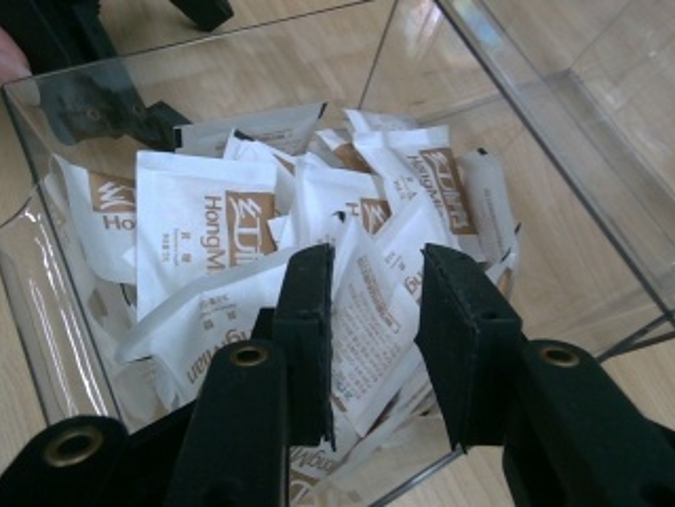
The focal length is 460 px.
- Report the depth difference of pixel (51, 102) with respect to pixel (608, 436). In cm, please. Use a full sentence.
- Along the viewing axis, pixel (51, 102) lies beyond pixel (608, 436) by 9.0 cm.
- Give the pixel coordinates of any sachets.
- (199, 212)
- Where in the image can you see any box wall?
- (576, 159)
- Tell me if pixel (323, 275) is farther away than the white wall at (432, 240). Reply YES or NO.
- The camera can't see the white wall from here.
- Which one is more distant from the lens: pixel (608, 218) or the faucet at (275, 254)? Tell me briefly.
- I can't spot any faucet.
